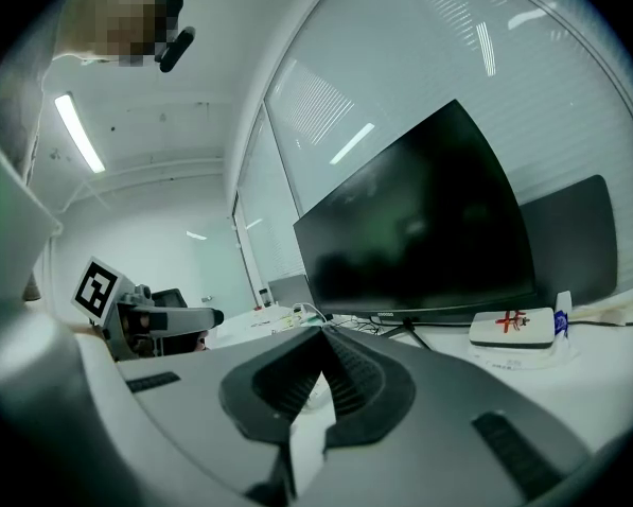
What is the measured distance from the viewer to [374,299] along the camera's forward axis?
38.2 centimetres

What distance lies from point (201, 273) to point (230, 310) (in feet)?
2.644

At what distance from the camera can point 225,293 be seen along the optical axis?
2.516m

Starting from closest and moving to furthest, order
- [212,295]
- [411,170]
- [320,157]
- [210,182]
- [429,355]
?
[429,355]
[411,170]
[320,157]
[212,295]
[210,182]

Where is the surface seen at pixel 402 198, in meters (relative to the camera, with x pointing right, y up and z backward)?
(0.171, 0.108, -0.285)

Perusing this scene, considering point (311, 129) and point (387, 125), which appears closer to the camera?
point (387, 125)

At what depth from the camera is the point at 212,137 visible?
7.232 ft

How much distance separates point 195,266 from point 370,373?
3146mm

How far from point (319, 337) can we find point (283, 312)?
1158mm

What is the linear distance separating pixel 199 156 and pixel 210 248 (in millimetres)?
1885

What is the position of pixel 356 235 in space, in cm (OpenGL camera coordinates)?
(10.2, 4.4, -39.5)

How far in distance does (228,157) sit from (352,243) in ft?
9.366

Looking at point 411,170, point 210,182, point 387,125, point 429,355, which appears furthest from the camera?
point 210,182

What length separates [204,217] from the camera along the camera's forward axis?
257.0cm

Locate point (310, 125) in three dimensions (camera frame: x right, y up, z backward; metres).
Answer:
(-0.033, 0.628, -0.660)

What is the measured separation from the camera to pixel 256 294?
2.603 m

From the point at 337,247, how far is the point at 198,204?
10.622 ft

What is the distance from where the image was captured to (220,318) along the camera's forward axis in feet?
0.565

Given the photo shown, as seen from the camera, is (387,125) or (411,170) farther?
(387,125)

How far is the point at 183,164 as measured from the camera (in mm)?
2350

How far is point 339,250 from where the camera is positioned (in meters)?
0.453

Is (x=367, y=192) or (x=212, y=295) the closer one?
(x=367, y=192)

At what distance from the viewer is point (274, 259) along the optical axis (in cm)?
134.1
